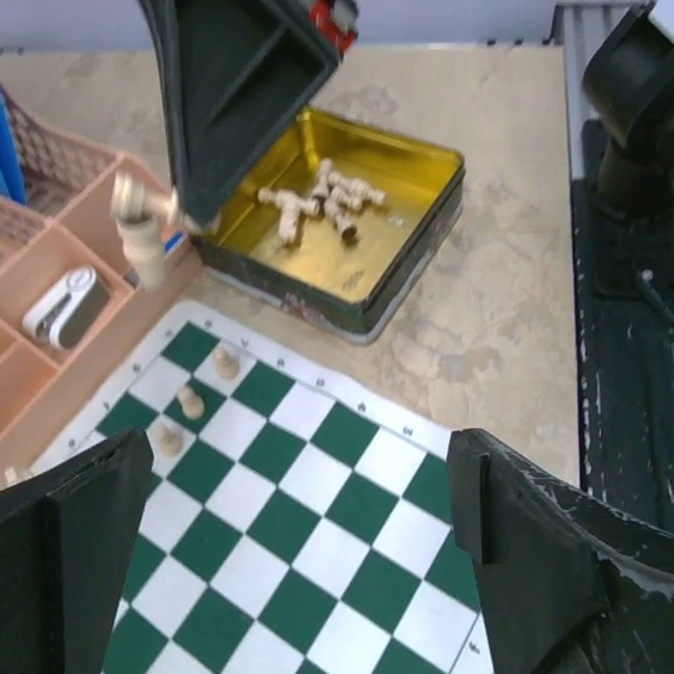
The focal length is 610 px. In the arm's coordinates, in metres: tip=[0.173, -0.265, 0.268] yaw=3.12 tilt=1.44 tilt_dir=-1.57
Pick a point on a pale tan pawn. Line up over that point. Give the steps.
Pale tan pawn: at (190, 400)
Spot straight below the gripper: (388, 628)
Error right in the image ≈ -0.132 m
Error up in the image ≈ 0.147 m
Image right, in the arm's axes = (cos(yaw), sin(yaw)) = (cos(3.12), sin(3.12)) = (-1.000, 0.022)
Image up, in the arm's axes = (-sin(yaw), cos(yaw)) = (-0.022, -1.000)
Move = error right · image right + error up · image up = -0.132 · (-1.000, 0.022) + 0.147 · (-0.022, -1.000) = (0.129, -0.150) m
Goal = tip + move = (0.173, -0.265) + (0.129, -0.150) = (0.302, -0.415) m
Distance to move = √(0.129² + (-0.150)²) = 0.198 m
Lined up to begin with (within 0.02 m)? 0.198 ≥ 0.02, so no
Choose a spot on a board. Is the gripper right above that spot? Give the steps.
Board: at (301, 572)
Spot straight below the gripper: (388, 628)
Error right in the image ≈ -0.053 m
Error up in the image ≈ 0.033 m
Image right, in the arm's axes = (cos(yaw), sin(yaw)) = (cos(3.12), sin(3.12)) = (-1.000, 0.022)
Image up, in the arm's axes = (-sin(yaw), cos(yaw)) = (-0.022, -1.000)
Move = error right · image right + error up · image up = -0.053 · (-1.000, 0.022) + 0.033 · (-0.022, -1.000) = (0.052, -0.034) m
Goal = tip + move = (0.173, -0.265) + (0.052, -0.034) = (0.225, -0.299) m
Distance to move = √(0.052² + (-0.034)²) = 0.062 m
Lined up (within 0.02 m)? 0.062 ≥ 0.02, so no
